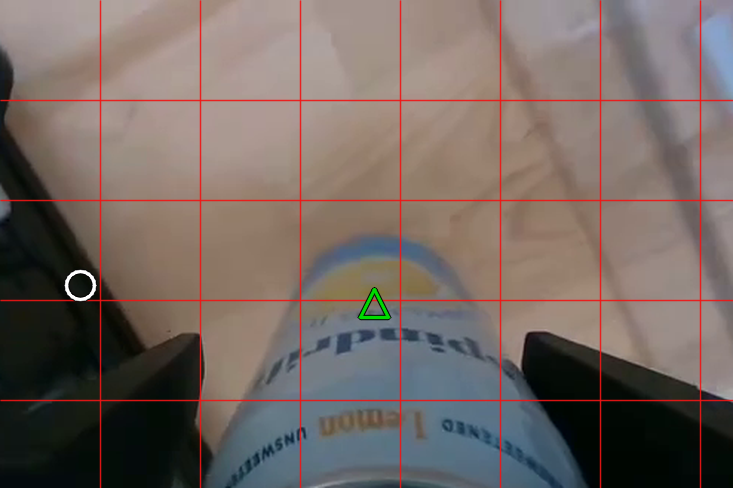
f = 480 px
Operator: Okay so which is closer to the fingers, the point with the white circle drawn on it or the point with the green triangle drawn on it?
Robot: point with the green triangle drawn on it
